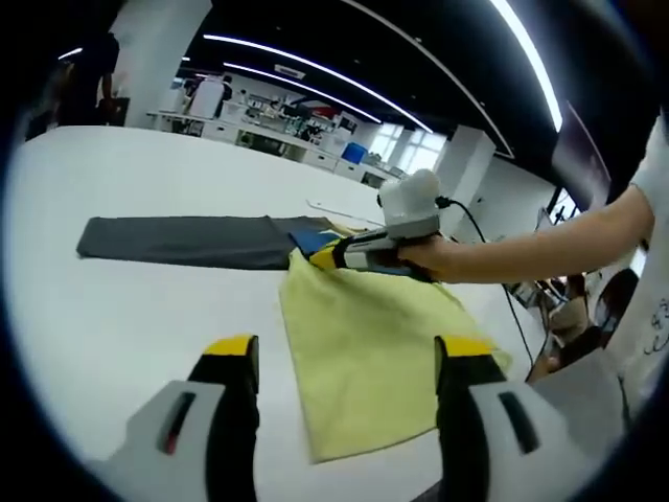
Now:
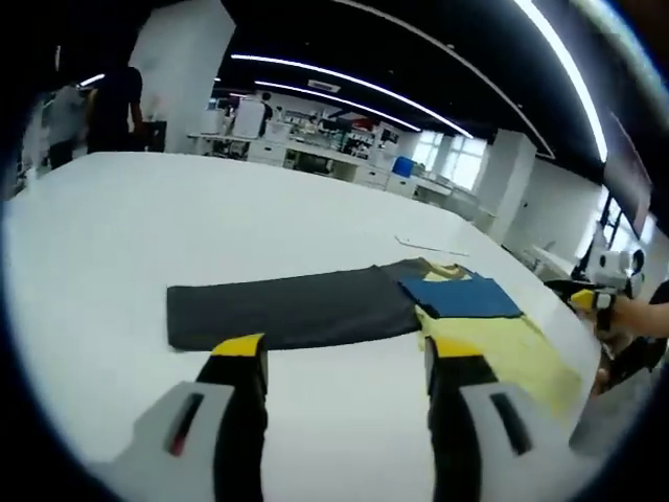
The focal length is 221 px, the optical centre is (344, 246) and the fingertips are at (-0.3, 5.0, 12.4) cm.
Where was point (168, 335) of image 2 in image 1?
[78, 245]
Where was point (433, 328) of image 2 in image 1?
[303, 269]
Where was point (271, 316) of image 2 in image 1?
[159, 241]
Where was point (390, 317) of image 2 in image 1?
[261, 254]
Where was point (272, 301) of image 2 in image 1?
[163, 231]
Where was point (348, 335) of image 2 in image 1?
[213, 260]
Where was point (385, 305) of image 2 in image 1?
[261, 245]
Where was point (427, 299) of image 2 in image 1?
[311, 248]
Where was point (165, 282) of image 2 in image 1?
[90, 216]
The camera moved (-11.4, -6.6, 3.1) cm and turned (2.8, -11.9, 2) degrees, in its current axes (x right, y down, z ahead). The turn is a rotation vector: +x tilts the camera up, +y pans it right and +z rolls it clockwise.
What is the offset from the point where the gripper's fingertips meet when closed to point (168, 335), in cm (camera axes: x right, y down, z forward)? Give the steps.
Same point in image 1: (78, 245)
Lens distortion: too large to triangulate
Estimated depth ≈ 15.1 cm
Right of the camera ≈ -17.3 cm
Down from the camera ≈ 8.7 cm
From the fingertips = (right, down, depth) − fingertips = (-17.3, 8.7, 15.1) − (-0.3, 5.0, 12.4) = (-17.0, 3.7, 2.7) cm
If I closed now, would that point be between the fingertips? no
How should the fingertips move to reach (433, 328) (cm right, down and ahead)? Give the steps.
Same point in image 1: (303, 269)
Lens distortion: too large to triangulate
Estimated depth ≈ 27.2 cm
Right of the camera ≈ 12.3 cm
Down from the camera ≈ 11.4 cm
From the fingertips = (right, down, depth) − fingertips = (12.3, 11.4, 27.2) − (-0.3, 5.0, 12.4) = (12.6, 6.4, 14.8) cm
If I closed now, would that point be between the fingertips? no
